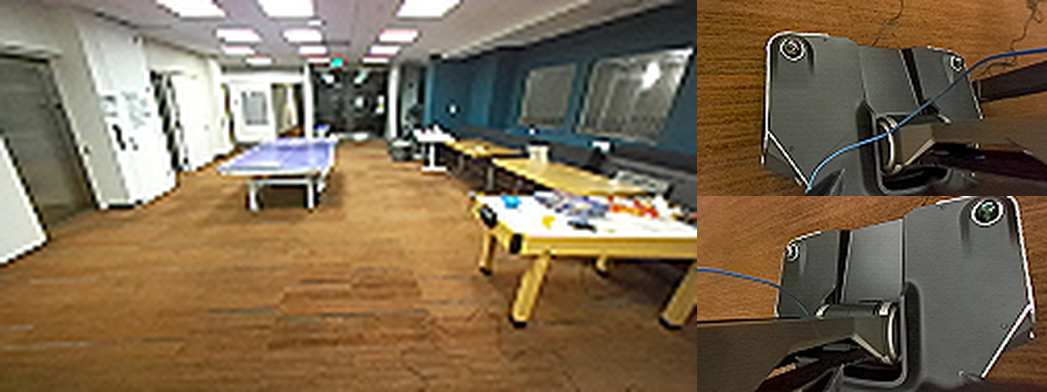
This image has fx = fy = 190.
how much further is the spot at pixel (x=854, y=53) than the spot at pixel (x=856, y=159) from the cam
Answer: 94 millimetres.
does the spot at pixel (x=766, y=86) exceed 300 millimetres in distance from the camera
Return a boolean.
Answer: True
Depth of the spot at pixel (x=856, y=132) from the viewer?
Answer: 451 millimetres.
